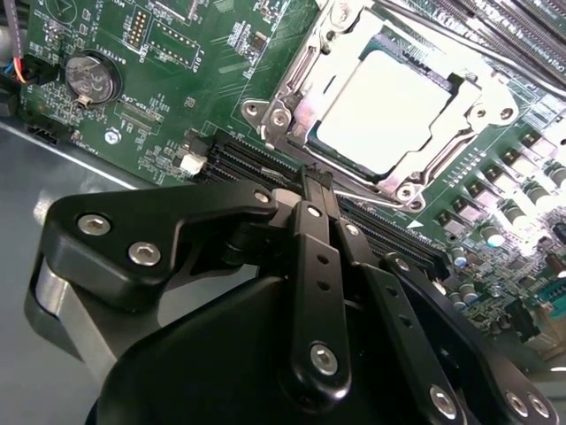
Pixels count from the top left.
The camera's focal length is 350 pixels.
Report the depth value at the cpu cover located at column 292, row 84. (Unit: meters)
about 0.142 meters

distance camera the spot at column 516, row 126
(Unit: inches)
about 5.9 inches

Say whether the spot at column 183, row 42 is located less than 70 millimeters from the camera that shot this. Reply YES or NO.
NO

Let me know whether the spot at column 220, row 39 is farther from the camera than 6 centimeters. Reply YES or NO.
YES

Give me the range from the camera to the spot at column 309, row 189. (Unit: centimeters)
about 14.0 centimeters

